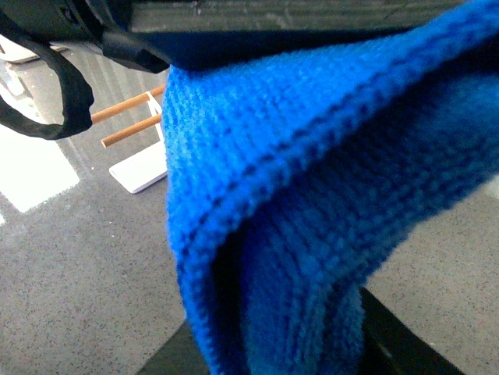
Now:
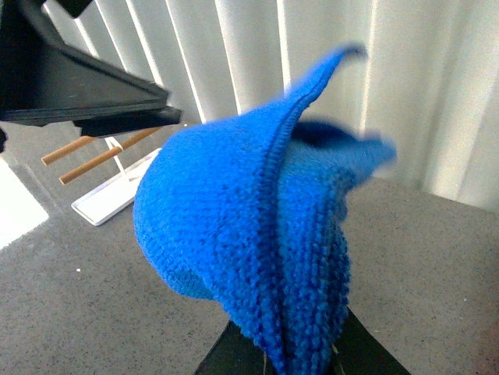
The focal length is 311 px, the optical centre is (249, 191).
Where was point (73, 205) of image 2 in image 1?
[111, 169]
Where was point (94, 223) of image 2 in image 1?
[131, 191]
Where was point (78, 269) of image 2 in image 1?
[112, 236]
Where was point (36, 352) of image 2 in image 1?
[68, 313]
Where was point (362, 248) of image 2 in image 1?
[418, 250]
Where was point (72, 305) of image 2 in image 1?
[105, 270]
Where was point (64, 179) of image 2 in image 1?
[105, 142]
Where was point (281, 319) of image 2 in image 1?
on the gripper
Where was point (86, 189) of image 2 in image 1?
[123, 155]
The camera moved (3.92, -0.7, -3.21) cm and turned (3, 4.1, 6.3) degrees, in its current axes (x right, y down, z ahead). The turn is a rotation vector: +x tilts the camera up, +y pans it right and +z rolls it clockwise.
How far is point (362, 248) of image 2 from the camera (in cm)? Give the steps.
Match in image 1: (418, 250)
Lens distortion: small
With the camera's turn undone = (418, 250) rotated by (-3, -4.1, -6.3) degrees = (398, 247)
Disparity in x = 398 - 362 = 36 px
Pixels from centre = 398 - 249 = 149 px
Depth = (focal length * move right - pixels from centre * move ahead) / disparity = (311 * 3.92 - 149 * (-3.21)) / 36 = (1219.12 - (-478.29)) / 36 = 1697.41 / 36 = 47.2 cm
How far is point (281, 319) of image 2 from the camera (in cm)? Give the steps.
Match in image 1: it moves with the camera, so can't triangulate
Depth ≈ 6.5 cm
